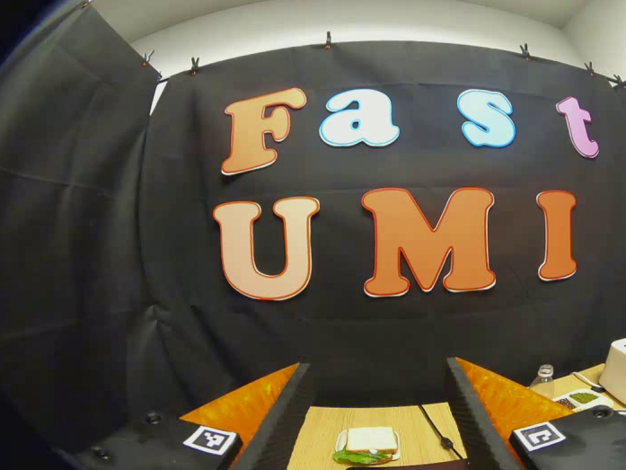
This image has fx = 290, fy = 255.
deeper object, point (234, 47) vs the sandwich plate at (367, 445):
Point (234, 47)
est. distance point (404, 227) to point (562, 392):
0.720 m
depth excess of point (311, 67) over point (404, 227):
0.125 m
